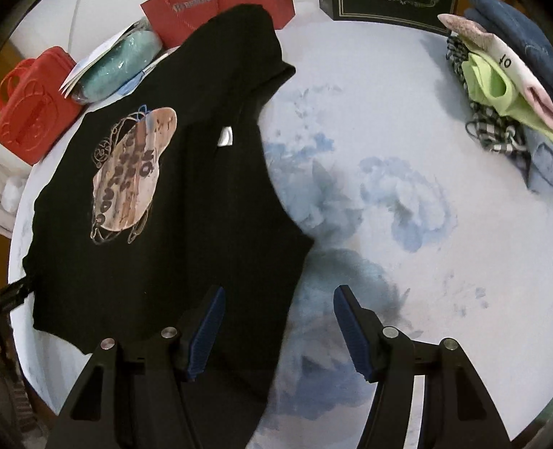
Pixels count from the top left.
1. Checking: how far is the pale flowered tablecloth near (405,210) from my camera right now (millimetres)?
Depth: 144 mm.
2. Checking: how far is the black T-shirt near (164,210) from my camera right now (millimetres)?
Depth: 173 mm.
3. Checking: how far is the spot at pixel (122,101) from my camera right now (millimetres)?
Depth: 259 mm.
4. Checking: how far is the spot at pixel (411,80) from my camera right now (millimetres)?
Depth: 186 mm.
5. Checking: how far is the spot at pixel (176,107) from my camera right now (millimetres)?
Depth: 209 mm.
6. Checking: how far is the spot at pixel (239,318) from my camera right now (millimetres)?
Depth: 139 mm.
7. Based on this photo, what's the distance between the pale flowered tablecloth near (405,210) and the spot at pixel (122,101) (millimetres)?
About 419 mm, straight-line.
